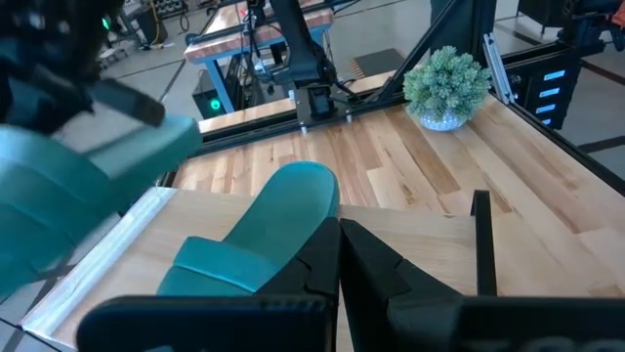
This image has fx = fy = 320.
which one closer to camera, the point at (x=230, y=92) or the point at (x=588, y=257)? The point at (x=588, y=257)
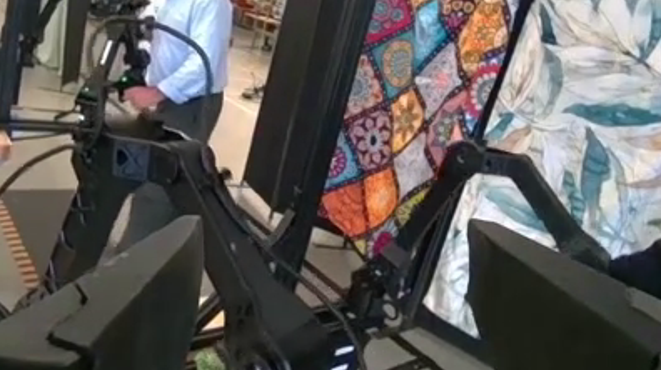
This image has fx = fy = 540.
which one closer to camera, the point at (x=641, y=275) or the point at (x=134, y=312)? The point at (x=134, y=312)
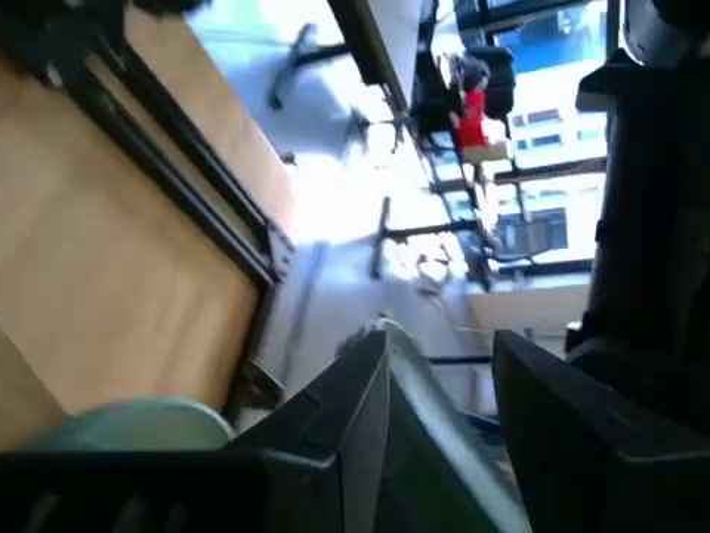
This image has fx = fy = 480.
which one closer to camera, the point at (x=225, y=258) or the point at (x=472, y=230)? The point at (x=225, y=258)
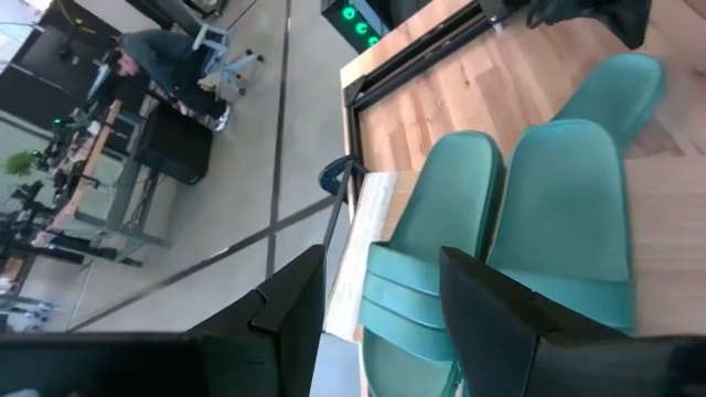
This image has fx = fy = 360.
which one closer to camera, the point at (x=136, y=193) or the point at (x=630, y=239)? The point at (x=630, y=239)
